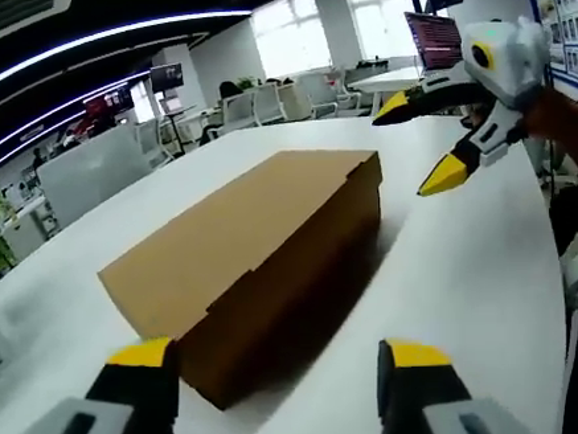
Could you estimate how far the point at <373, 13> is from the camera? No need to be exact. Answer: roughly 3954 mm
Given the point at <240, 356> and the point at <423, 146>, return the one closer to the camera. Answer: the point at <240, 356>
Which one is closer up, the point at <419, 242> or the point at <466, 347>? Answer: the point at <466, 347>
What depth would a depth sensor at the camera report for the point at <319, 115>? No need to be exact. Answer: roughly 2926 mm
How far is the point at <319, 115> from the point at <148, 369>? No need to be exact. Answer: roughly 3104 mm
please estimate depth for the point at <148, 369>
No need to be exact. Answer: roughly 78 mm
Measure how far the point at <373, 13> and the point at <240, 356> are from each other. No need to be exact. Answer: roughly 5613 mm
The point at <466, 347> is how far from the point at <423, 146>? No need to be exact. Answer: roughly 496 mm
